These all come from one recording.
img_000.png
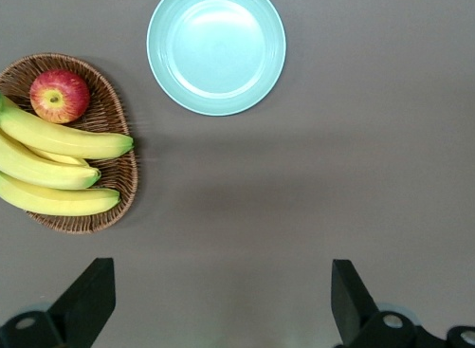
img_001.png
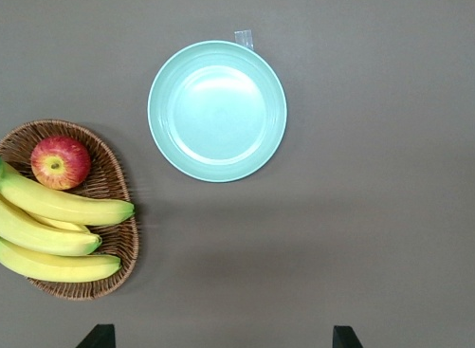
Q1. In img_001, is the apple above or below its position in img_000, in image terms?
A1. below

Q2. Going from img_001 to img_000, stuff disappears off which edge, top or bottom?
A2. top

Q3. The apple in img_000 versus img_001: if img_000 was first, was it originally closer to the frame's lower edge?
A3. no

